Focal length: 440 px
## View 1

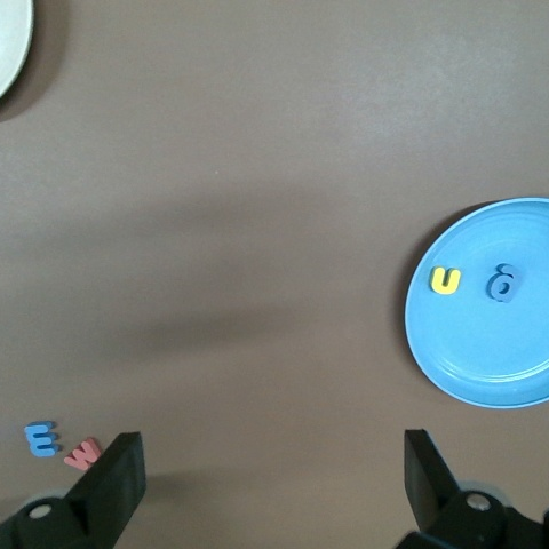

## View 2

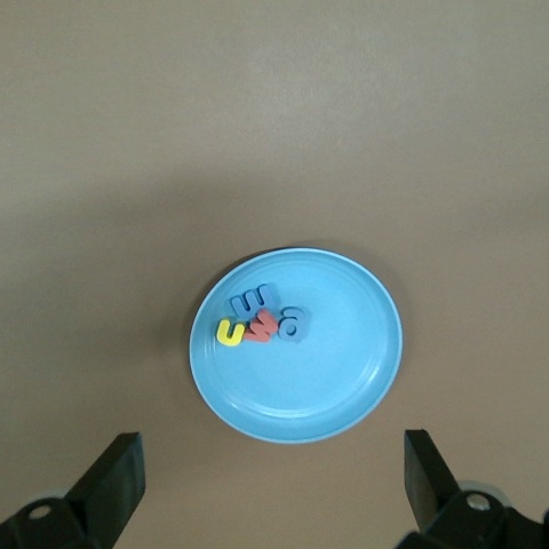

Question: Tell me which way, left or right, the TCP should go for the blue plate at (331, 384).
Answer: right

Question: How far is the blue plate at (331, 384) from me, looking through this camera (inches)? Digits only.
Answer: 17.6

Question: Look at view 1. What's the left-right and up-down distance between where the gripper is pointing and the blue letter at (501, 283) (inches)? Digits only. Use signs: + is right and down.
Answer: [7.6, -1.0]

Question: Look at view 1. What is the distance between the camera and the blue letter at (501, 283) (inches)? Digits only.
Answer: 15.9

